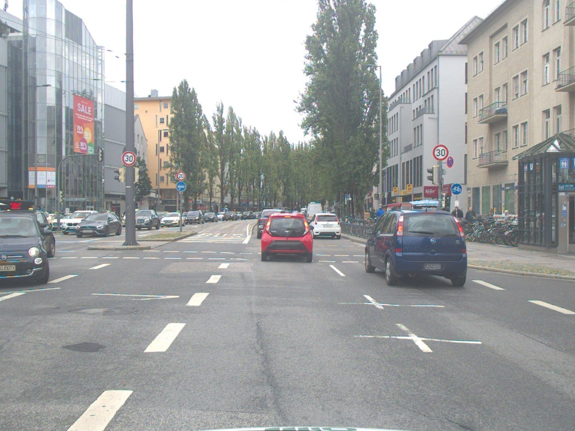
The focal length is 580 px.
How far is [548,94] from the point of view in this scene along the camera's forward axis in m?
42.5

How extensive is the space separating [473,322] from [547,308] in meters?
2.11

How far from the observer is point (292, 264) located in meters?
16.5

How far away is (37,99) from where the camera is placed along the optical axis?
60.1 m

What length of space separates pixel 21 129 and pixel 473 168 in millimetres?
53139

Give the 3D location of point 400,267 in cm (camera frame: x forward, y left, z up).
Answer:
(1188, -230, -102)

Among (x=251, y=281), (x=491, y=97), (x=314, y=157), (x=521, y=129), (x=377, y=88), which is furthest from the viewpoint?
(x=314, y=157)

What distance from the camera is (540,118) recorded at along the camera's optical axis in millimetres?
43915

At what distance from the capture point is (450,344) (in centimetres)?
684

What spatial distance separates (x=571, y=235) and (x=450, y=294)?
48.2 feet

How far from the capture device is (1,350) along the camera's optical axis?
21.1 feet

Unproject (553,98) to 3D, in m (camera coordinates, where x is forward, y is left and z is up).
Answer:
(41.84, -19.12, 8.01)

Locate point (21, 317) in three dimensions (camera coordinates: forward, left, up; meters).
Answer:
(8.37, 3.86, -1.41)

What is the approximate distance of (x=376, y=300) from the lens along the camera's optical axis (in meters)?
10.1

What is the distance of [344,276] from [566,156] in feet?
38.4

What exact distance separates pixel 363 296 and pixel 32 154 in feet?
212

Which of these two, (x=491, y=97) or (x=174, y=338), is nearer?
(x=174, y=338)

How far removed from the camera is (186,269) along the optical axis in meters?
14.8

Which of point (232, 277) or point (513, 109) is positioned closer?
point (232, 277)

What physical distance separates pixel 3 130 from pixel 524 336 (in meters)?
70.0

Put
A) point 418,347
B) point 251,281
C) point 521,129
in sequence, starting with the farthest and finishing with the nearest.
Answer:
point 521,129
point 251,281
point 418,347

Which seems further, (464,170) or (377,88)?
(464,170)

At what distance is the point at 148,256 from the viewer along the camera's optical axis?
1906 cm
